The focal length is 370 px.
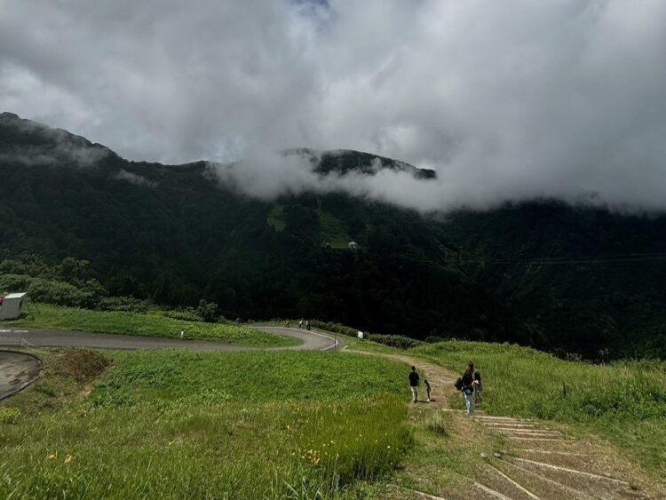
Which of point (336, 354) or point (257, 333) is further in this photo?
point (257, 333)

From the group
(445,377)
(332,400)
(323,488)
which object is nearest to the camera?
(323,488)

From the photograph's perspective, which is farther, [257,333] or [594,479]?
[257,333]

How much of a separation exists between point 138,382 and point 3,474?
63.3ft

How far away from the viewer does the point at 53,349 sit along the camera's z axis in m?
26.6

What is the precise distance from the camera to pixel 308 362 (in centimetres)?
2539

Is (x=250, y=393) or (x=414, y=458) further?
(x=250, y=393)

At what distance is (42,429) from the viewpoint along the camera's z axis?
9.40m

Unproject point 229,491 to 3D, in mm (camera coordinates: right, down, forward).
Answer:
(-1267, 2959, 4531)

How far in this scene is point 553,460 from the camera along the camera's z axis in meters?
8.55

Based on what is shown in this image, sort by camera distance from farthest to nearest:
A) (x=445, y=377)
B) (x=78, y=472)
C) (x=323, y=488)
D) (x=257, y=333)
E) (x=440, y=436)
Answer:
(x=257, y=333) > (x=445, y=377) > (x=440, y=436) > (x=323, y=488) > (x=78, y=472)

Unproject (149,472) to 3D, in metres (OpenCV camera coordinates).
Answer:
(-2.35, 2.86, 4.75)

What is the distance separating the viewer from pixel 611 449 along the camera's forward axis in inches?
382

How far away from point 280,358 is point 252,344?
44.9 ft

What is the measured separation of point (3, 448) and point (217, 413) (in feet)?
18.4

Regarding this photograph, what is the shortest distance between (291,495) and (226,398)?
15125mm

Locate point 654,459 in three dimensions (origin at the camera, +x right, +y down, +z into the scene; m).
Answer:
(7.58, 4.93, 8.71)

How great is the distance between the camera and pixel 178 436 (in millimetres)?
8859

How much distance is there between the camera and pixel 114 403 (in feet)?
59.7

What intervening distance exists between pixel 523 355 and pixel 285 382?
82.7ft

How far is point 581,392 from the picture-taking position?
1461cm

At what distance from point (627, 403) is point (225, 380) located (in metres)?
18.4

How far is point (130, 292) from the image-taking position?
2763 inches
